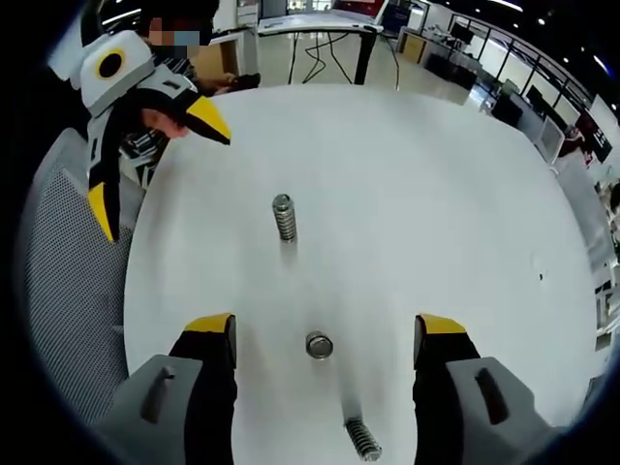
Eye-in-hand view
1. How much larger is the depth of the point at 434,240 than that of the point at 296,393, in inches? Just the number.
3
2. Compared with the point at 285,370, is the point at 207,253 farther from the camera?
yes
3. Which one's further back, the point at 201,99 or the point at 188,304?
point at 188,304
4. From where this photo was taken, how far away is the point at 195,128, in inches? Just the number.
5
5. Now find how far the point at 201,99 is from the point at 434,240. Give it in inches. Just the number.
10
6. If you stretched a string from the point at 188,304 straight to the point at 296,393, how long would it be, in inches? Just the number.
5
